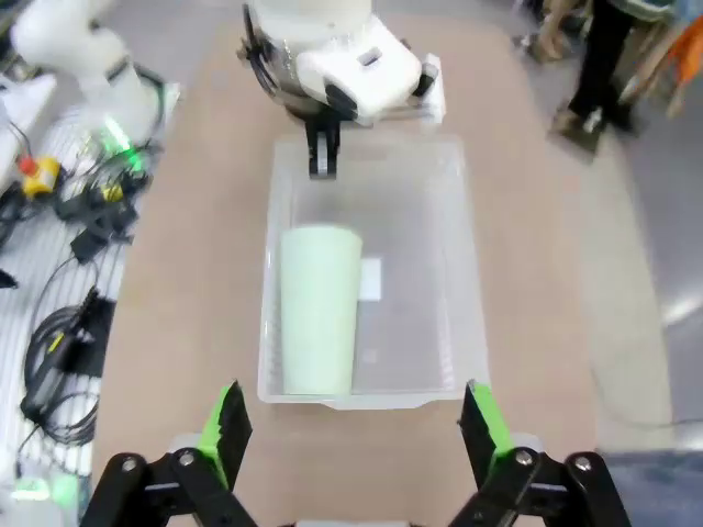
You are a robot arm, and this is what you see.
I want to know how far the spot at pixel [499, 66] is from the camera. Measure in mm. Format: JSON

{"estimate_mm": 609}

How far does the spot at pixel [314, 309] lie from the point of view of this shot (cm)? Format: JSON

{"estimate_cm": 36.1}

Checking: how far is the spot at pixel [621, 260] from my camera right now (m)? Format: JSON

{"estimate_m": 1.421}

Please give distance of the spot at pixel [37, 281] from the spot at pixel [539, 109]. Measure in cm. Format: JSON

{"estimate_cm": 211.2}

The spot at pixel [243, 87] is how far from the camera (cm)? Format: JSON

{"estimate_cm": 58.4}

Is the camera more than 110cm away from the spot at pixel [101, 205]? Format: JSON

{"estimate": false}

